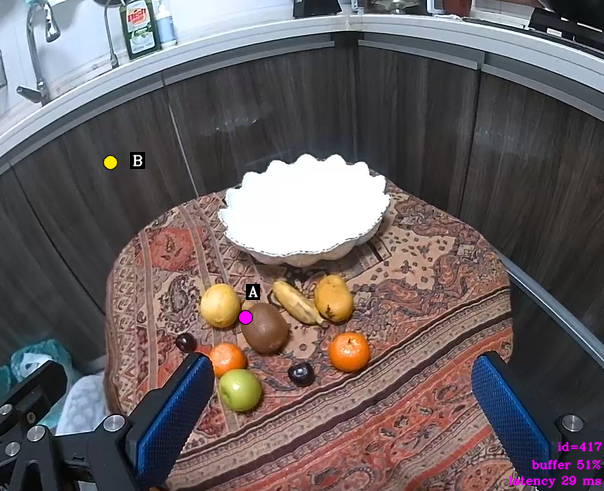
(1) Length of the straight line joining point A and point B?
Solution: around 49.6cm
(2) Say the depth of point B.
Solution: around 60.8cm
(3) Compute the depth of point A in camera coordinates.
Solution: around 39.3cm
